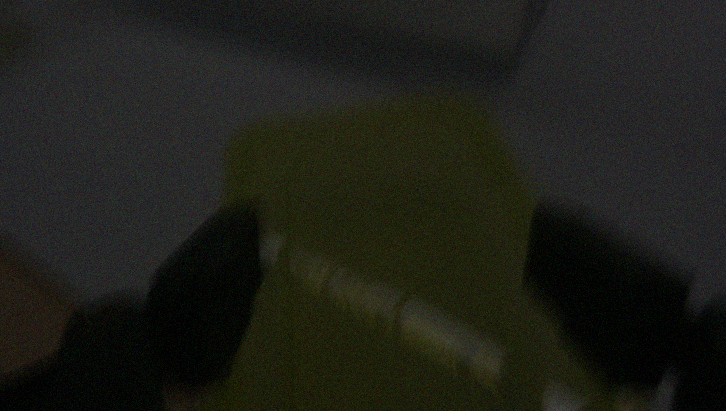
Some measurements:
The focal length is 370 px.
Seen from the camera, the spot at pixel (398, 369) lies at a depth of 13.7 centimetres.
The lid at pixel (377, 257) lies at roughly 17.6 centimetres from the camera.
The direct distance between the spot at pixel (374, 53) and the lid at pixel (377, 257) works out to 17.5 centimetres.
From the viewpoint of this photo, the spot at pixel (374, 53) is 28.2 centimetres away.
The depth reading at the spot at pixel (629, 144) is 20.2 centimetres.
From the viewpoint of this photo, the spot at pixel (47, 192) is 23.2 centimetres away.
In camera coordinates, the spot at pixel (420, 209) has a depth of 19.0 centimetres.
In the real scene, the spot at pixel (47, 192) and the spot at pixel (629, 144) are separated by 34.6 centimetres, point to point.
